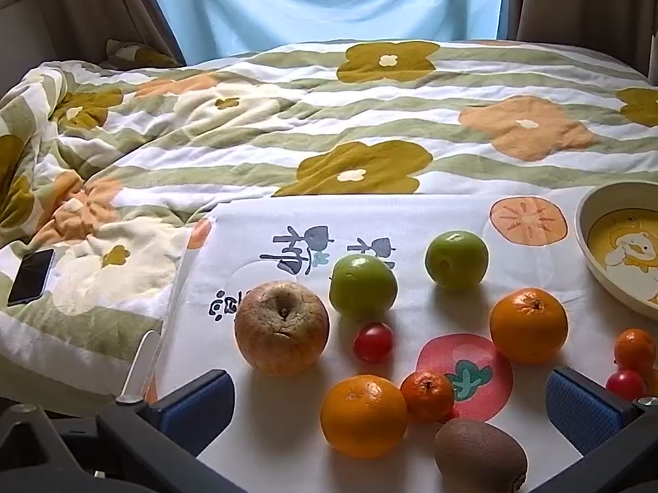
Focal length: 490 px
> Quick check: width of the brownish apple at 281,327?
It measures about 0.069 m.
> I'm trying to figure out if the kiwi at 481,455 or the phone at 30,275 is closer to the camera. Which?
The closer one is the kiwi.
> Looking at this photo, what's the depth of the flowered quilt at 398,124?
I'd estimate 0.983 m.
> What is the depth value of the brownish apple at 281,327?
That's 0.328 m.
